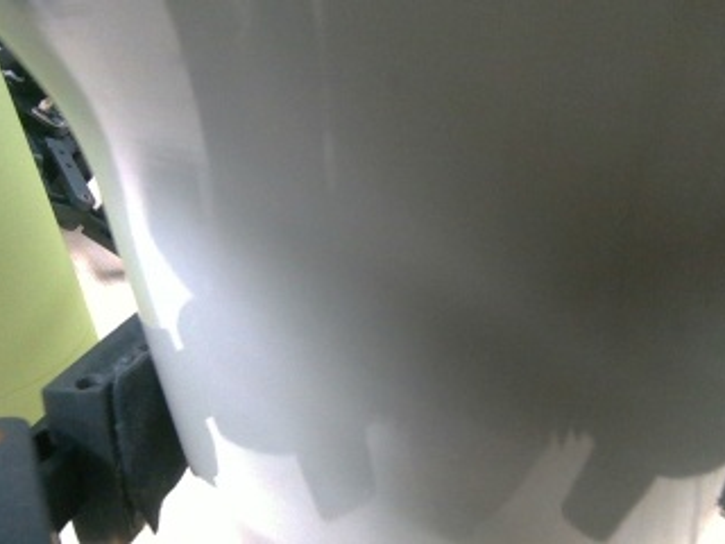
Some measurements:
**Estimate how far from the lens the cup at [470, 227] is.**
approx. 0.044 m

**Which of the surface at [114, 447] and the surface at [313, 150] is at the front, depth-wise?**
the surface at [313, 150]

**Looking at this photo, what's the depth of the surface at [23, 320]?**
approx. 0.158 m

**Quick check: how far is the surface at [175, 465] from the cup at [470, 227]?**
approx. 0.061 m

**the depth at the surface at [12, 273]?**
approx. 0.152 m

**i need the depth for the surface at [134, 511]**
approx. 0.070 m

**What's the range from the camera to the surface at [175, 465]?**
approx. 0.077 m

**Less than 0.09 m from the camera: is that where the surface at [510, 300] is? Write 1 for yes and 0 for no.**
1

